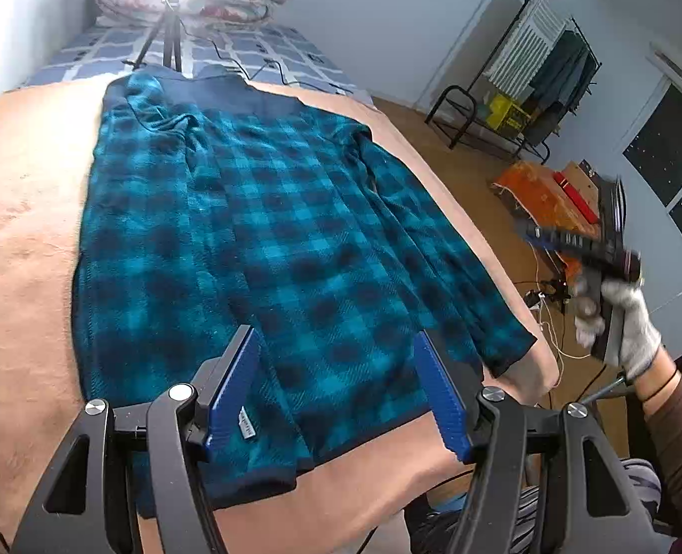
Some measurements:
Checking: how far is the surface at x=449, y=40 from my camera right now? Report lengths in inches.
71.3 inches

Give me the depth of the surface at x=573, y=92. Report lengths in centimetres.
176.7 centimetres

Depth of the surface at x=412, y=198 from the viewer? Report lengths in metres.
0.491 metres

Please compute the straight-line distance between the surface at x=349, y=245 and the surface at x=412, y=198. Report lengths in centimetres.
18.4 centimetres

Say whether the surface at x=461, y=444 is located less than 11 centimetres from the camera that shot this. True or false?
True

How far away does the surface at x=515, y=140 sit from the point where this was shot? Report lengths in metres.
2.439 metres

